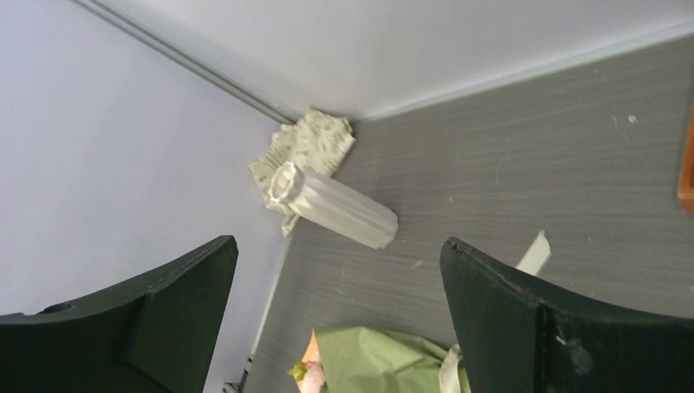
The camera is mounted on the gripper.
How far does the camera sit from the surface at (173,207) (centimeters)? 84.4 centimeters
Give me the direct distance from the surface at (589,274) to the surface at (173,207). Use centimeters. 82.0 centimeters
Where along the depth axis is the surface at (589,274), counting from the camera (centimeters)? 41.1 centimeters
Estimate, in the real 3D scene, the distance from the surface at (352,332) to the surface at (336,172). Use centimeters. 44.3 centimeters
In this image, which is closer: the surface at (426,298) or the surface at (114,206)? the surface at (426,298)
